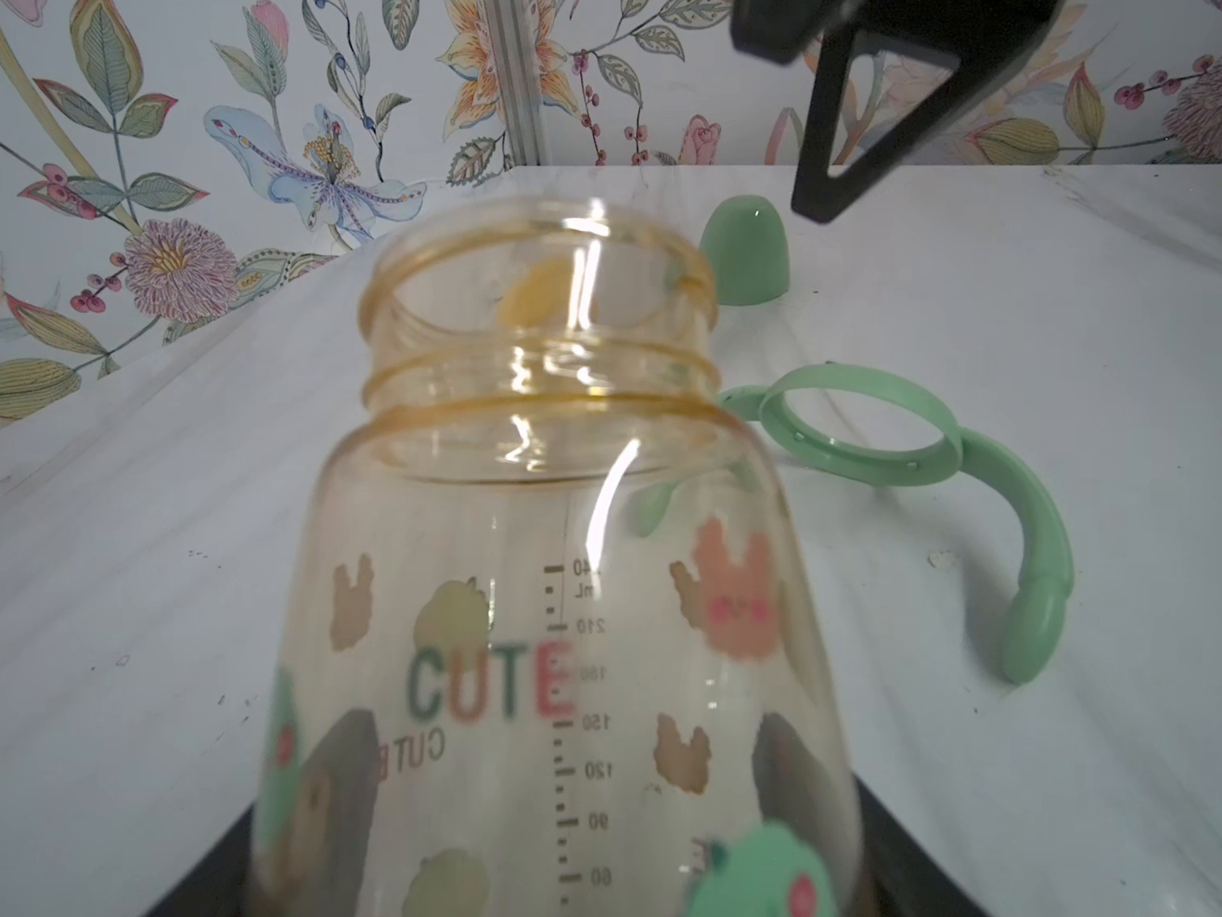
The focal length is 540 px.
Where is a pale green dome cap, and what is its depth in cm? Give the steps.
Location: (744, 254)
Opposite edges: (710, 263), (786, 237)
Size in the image = sqrt((786 - 710)^2 + (263 - 237)^2) = 80 px
Real size: about 4.7 cm
Distance = focal length * real size / size in the image = 540 * 4.7 / 80 = 31.7 cm
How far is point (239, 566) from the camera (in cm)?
22.8
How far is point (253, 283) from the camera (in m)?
0.524
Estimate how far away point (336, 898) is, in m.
0.070
